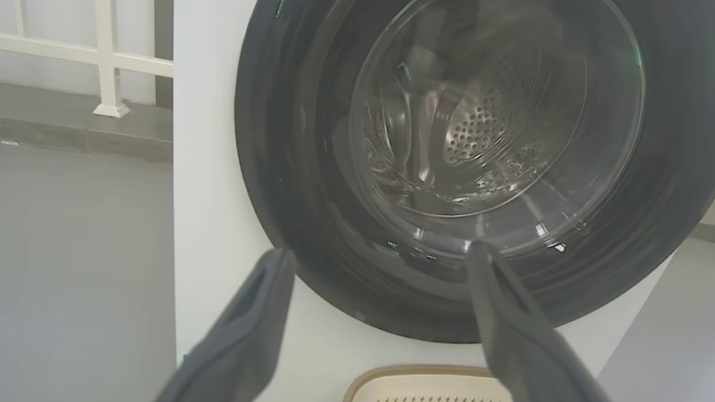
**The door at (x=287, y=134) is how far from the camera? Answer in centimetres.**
38.0 centimetres

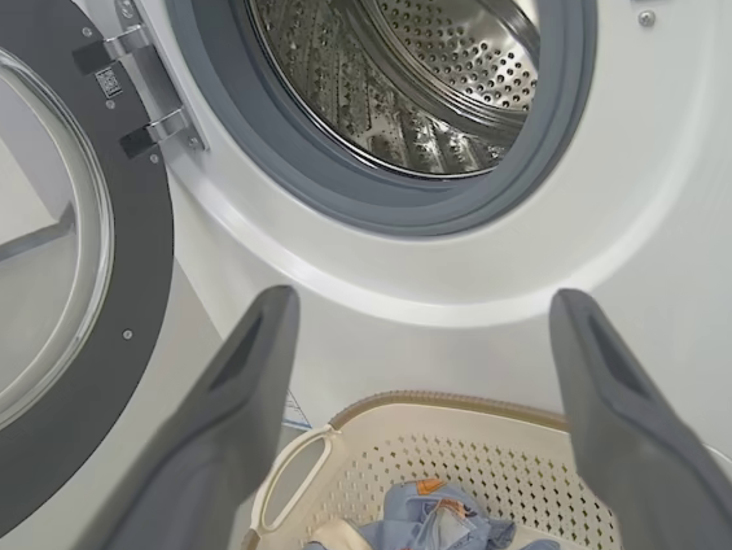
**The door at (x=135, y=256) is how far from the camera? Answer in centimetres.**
54.9 centimetres

